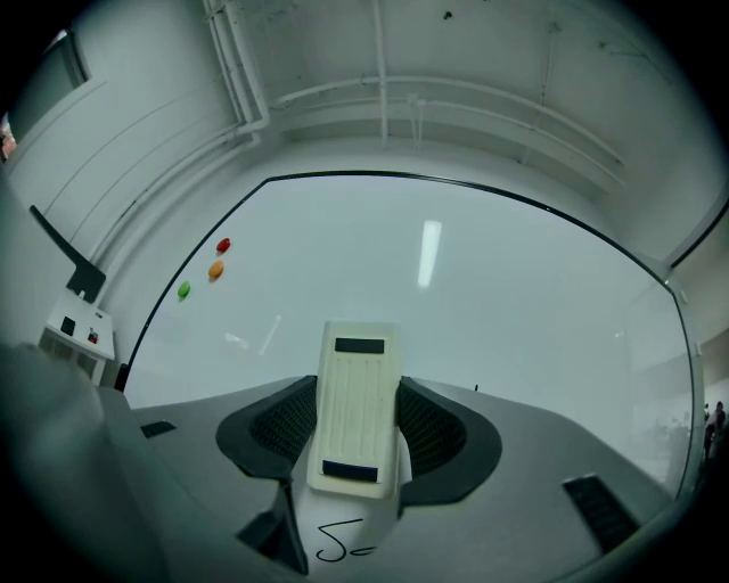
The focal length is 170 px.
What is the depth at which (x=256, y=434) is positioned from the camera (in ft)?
0.148

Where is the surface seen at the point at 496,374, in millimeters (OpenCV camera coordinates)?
(104, 65, 108)

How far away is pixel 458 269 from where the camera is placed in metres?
0.162

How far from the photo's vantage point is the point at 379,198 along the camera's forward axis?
245mm

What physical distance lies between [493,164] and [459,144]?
52.3 centimetres

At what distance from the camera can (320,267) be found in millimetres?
189

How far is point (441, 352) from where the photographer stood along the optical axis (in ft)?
0.411

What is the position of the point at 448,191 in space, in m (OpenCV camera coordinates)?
(0.135, -0.159, 0.236)

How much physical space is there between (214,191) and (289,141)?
50.96 inches

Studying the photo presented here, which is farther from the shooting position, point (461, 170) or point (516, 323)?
point (461, 170)

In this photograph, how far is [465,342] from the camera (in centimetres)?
12.6

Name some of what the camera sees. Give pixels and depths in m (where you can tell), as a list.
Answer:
- black scribble (343,541)
- eraser (354,405): 0.087 m

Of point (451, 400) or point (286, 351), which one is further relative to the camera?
point (286, 351)

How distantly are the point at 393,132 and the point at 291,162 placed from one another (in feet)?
3.848

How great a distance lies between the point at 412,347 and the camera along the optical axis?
0.131 meters

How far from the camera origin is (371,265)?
0.586ft

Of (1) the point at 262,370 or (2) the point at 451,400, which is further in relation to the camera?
(1) the point at 262,370

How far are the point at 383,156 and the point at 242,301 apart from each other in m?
1.504
